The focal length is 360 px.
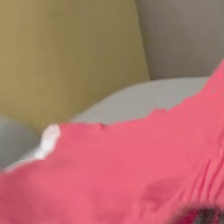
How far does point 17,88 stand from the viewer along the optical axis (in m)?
0.754

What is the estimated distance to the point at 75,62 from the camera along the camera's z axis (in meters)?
0.695

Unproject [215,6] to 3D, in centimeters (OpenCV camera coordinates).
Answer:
(23.0, -24.4, 82.1)

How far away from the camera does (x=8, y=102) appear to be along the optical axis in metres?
0.780

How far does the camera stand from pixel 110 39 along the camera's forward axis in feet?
2.433

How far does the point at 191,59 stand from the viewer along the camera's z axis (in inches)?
35.58

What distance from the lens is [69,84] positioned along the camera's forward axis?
0.707 meters

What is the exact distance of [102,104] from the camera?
62.3cm

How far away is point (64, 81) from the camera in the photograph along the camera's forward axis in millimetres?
707

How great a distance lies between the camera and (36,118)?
29.99 inches
